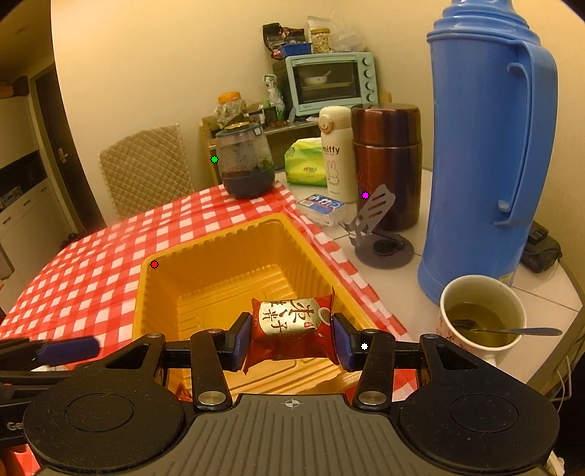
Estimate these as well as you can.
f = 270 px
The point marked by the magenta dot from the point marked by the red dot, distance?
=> Roughly 34.3 centimetres in a straight line.
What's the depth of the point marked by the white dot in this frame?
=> 9.5 centimetres, roughly.
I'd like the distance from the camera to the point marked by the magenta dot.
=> Around 43.5 centimetres.
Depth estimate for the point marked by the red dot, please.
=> Looks like 34.7 centimetres.
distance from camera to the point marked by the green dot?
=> It's about 106.2 centimetres away.
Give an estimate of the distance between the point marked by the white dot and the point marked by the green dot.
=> About 111.2 centimetres.
